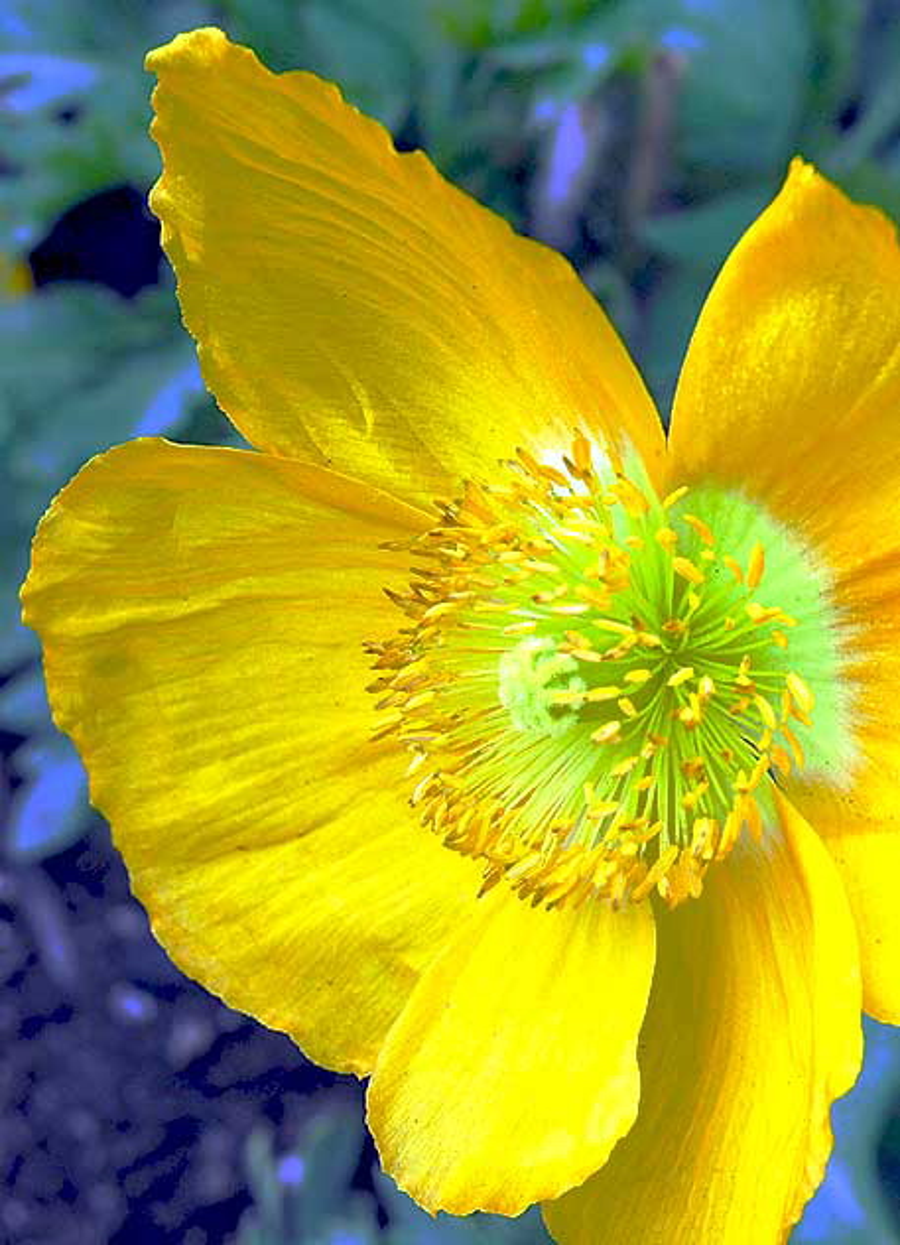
Query: What distance separates the ring of stamens seen at (587,686) from the large yellow petal seen at (249,725), in m? Digits only.
Result: 0.021
Query: Jaw opening for the ring of stamens seen at (587,686), in m? Digits only.
Result: 0.025
